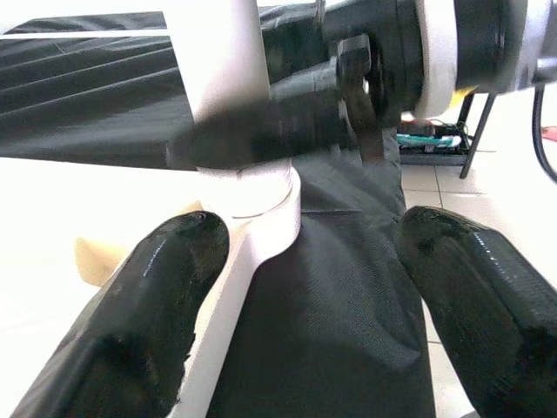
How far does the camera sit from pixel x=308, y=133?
About 131 millimetres.

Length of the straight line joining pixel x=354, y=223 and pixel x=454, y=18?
About 170 millimetres.

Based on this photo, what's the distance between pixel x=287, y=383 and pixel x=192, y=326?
About 128 millimetres.

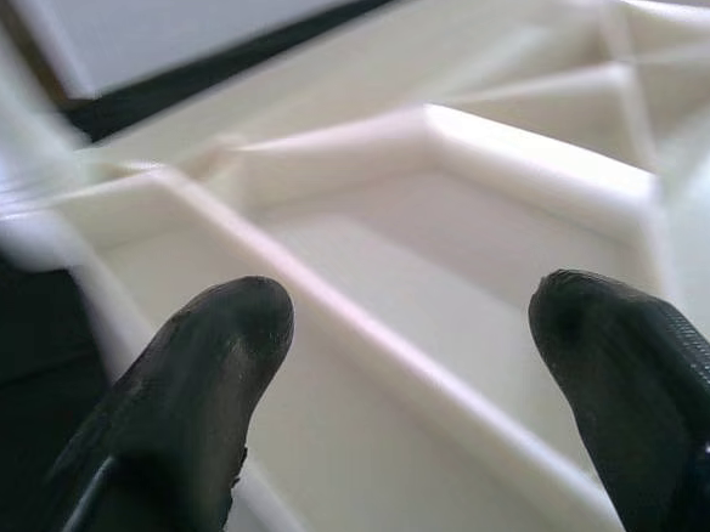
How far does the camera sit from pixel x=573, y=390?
About 86 millimetres.

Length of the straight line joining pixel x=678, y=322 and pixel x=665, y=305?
About 5 millimetres.

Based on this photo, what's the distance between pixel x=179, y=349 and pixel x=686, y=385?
About 67 millimetres.

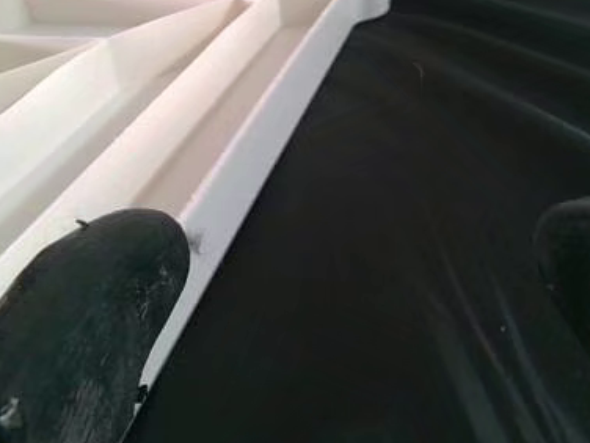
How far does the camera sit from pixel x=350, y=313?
About 231 millimetres.

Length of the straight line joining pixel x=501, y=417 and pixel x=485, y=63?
About 252 millimetres.

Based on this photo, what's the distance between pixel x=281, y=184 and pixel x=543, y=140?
About 132 millimetres.

